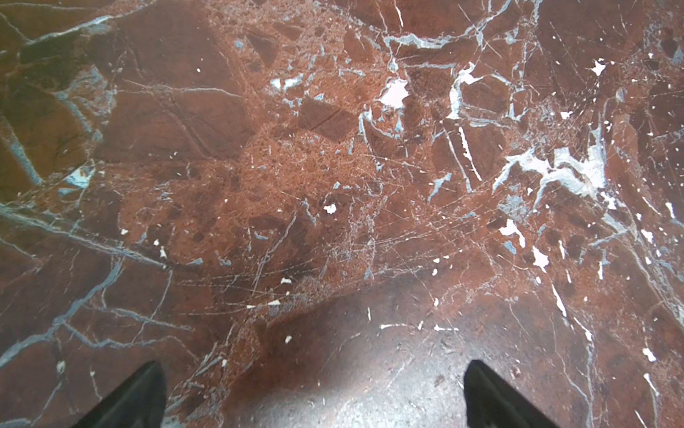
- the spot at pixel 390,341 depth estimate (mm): 162
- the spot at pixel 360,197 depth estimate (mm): 171
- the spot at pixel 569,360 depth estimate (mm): 186
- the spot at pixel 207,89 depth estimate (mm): 160
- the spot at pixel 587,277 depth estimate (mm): 199
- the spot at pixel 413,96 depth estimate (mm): 190
